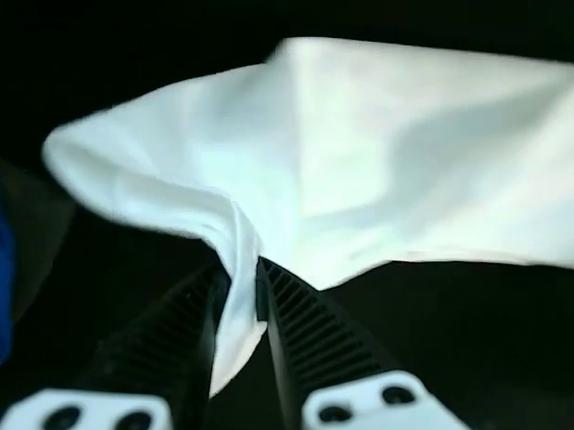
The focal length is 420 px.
From the viewpoint, the white shirt at x=384, y=178 is farther than the spot at pixel x=109, y=360 by approximately six inches.
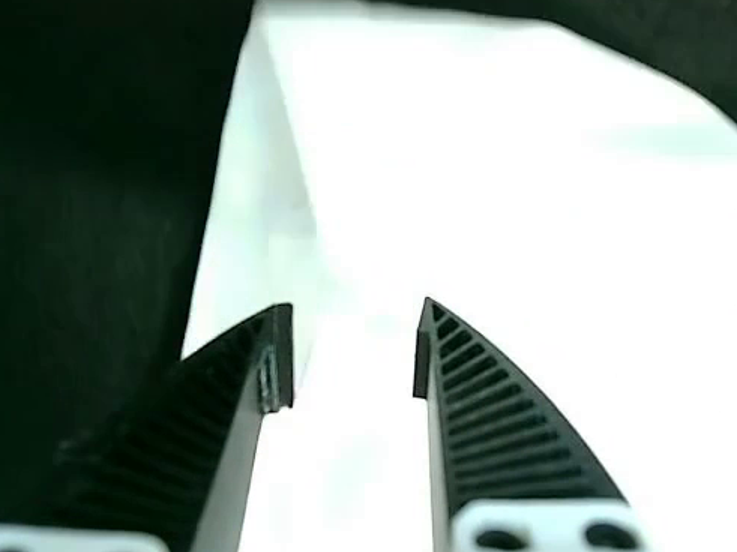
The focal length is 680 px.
From the viewpoint, the spot at pixel x=604, y=30 is farther than the spot at pixel x=9, y=542 by approximately four inches.
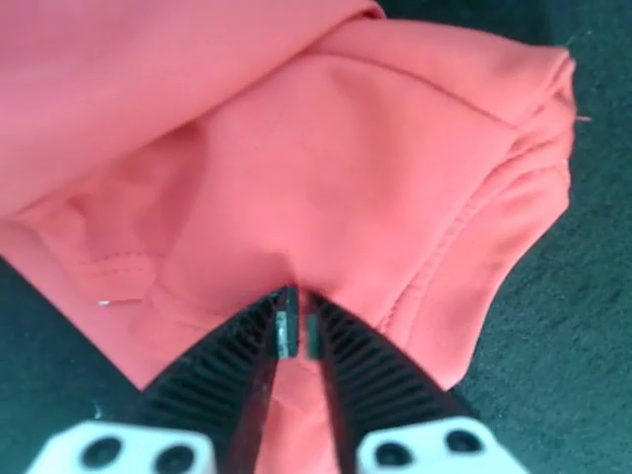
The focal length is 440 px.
From the viewpoint, the spot at pixel x=496, y=382 is farther than the spot at pixel x=376, y=161 by approximately two inches.
